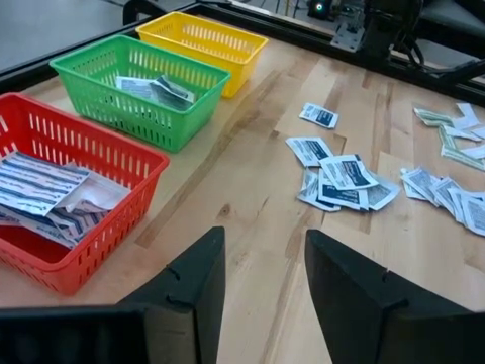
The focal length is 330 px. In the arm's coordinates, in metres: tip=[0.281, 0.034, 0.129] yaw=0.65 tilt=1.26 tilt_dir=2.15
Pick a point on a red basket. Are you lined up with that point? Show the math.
Red basket: at (10, 124)
Where the gripper would land if lowered straight down: below the image
Error right in the image ≈ -0.185 m
Error up in the image ≈ 0.165 m
Image right, in the arm's axes = (cos(yaw), sin(yaw)) = (cos(0.65), sin(0.65)) = (0.796, 0.605)
Image up, in the arm's axes = (-sin(yaw), cos(yaw)) = (-0.605, 0.796)
Move = error right × image right + error up × image up = -0.185 × (0.796, 0.605) + 0.165 × (-0.605, 0.796) = (-0.247, 0.019) m
New position = tip + move = (0.281, 0.034) + (-0.247, 0.019) = (0.034, 0.053) m
Distance to move = √((-0.247)² + 0.019²) = 0.248 m
Lined up (within 0.02 m)? 0.248 ≥ 0.02, so no
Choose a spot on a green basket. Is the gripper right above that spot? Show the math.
Green basket: at (118, 56)
Where the gripper would land if lowered straight down: below the image
Error right in the image ≈ -0.144 m
Error up in the image ≈ 0.329 m
Image right, in the arm's axes = (cos(yaw), sin(yaw)) = (cos(0.65), sin(0.65)) = (0.796, 0.605)
Image up, in the arm's axes = (-sin(yaw), cos(yaw)) = (-0.605, 0.796)
Move = error right × image right + error up × image up = -0.144 × (0.796, 0.605) + 0.329 × (-0.605, 0.796) = (-0.314, 0.175) m
New position = tip + move = (0.281, 0.034) + (-0.314, 0.175) = (-0.033, 0.209) m
Distance to move = √((-0.314)² + 0.175²) = 0.359 m
Lined up (within 0.02 m)? 0.359 ≥ 0.02, so no
